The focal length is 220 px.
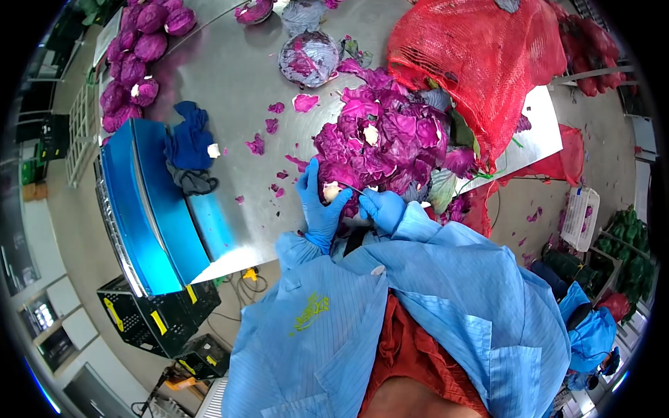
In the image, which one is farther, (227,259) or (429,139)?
(227,259)

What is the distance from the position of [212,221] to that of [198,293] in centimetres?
71.7

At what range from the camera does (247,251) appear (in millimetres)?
569

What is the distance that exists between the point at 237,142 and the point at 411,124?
43.0 centimetres

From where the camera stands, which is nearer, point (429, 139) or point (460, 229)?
point (460, 229)

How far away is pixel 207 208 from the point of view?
56.2 cm

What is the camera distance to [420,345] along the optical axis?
156mm

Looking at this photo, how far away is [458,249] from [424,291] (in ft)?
0.316

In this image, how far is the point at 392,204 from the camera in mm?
394

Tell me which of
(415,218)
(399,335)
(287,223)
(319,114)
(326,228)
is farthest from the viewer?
(287,223)

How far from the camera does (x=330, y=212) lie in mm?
418

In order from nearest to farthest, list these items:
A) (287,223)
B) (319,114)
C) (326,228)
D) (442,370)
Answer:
(442,370) → (326,228) → (319,114) → (287,223)

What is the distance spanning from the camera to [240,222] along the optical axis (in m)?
0.558

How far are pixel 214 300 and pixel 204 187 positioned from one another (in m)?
0.874

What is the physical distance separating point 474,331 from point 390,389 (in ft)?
0.296

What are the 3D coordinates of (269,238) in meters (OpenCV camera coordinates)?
(-0.172, 0.078, 0.559)

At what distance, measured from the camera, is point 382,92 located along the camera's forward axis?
47.2 cm

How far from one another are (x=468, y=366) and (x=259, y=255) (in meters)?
0.549

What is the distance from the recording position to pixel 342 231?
1.813 feet

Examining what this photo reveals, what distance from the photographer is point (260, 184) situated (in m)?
0.541

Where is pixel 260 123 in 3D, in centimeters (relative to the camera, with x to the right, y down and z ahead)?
(-18.7, -21.8, 50.8)

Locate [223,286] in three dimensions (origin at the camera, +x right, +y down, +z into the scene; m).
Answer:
(-0.833, 0.580, 1.431)

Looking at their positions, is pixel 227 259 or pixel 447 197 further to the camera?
pixel 227 259
